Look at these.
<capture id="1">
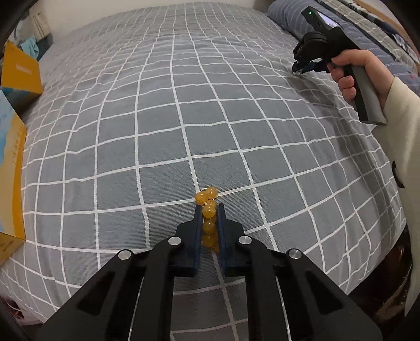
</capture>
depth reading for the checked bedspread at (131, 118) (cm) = 16.1
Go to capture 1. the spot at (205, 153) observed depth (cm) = 14.6
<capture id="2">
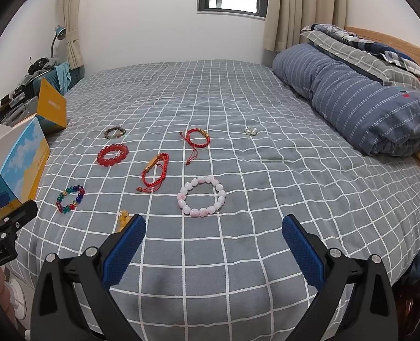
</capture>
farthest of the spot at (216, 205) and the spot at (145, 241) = spot at (216, 205)
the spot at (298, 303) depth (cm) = 12.5
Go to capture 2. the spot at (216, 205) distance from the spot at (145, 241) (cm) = 10.8
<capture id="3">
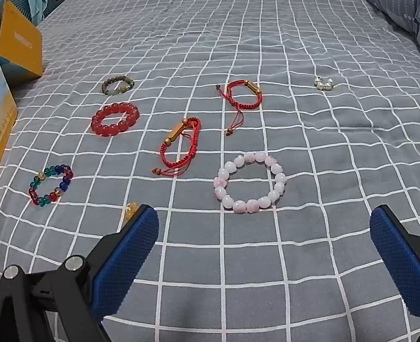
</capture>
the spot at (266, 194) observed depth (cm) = 24.9
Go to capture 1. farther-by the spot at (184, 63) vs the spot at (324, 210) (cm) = 9.4
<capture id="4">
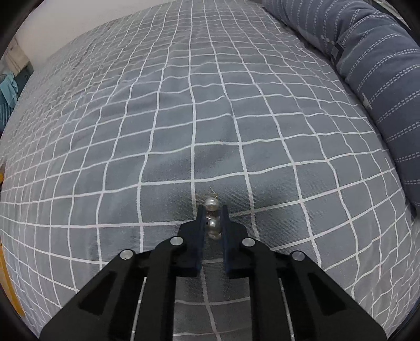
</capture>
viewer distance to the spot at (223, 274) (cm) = 10.6
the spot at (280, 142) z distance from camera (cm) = 16.0
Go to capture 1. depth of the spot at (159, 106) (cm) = 16.9
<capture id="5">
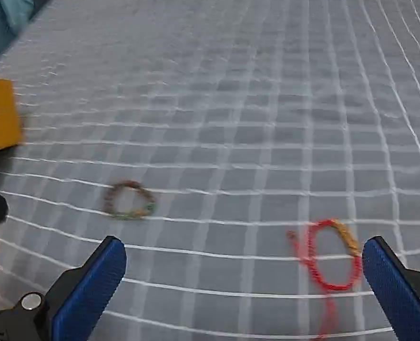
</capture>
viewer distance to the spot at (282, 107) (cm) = 39.1
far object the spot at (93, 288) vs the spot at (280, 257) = spot at (280, 257)
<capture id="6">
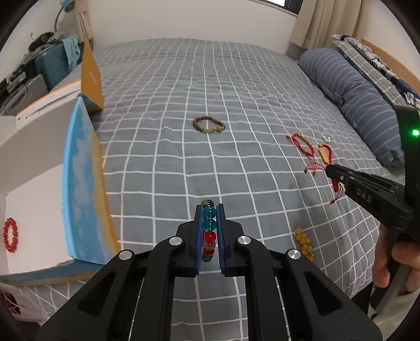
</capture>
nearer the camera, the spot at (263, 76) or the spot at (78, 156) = spot at (78, 156)
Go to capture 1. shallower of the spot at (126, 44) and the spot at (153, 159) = spot at (153, 159)
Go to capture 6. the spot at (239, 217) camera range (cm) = 21.9
